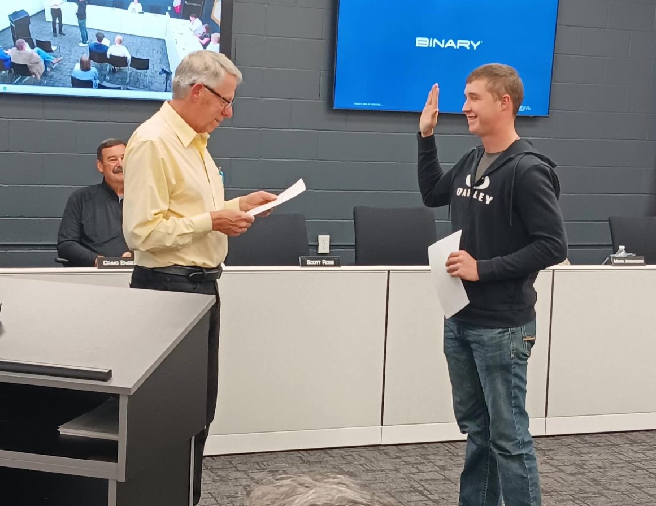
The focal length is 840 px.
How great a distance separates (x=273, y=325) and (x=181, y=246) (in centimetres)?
97

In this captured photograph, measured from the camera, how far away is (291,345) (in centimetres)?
335

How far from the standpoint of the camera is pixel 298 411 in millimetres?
3381

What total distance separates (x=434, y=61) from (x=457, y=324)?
298cm

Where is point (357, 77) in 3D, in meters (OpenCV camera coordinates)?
(0.17, -1.03, 4.94)

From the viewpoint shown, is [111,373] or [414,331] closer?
[111,373]

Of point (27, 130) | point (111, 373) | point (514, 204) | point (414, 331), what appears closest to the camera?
point (111, 373)

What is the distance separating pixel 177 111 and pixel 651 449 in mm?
2452

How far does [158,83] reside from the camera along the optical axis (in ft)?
15.2

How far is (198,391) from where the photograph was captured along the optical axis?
1.62m

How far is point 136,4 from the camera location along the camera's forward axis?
4493mm

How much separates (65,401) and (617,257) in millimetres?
2722

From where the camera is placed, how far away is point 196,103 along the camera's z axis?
8.20ft

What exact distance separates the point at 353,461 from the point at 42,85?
259cm

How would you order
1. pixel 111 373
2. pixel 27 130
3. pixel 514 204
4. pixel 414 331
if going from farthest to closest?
pixel 27 130, pixel 414 331, pixel 514 204, pixel 111 373

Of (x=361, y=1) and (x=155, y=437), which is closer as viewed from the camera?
(x=155, y=437)

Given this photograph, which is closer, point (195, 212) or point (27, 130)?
point (195, 212)

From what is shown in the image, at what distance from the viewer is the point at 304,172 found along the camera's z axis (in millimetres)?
5023

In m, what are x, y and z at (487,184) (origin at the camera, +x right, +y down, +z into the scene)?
(0.44, -0.19, 2.29)

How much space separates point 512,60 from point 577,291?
6.71ft

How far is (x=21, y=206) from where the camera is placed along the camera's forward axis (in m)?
4.55

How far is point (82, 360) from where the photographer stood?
50.3 inches

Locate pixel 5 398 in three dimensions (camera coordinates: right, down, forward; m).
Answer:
(-0.60, 0.27, 1.58)
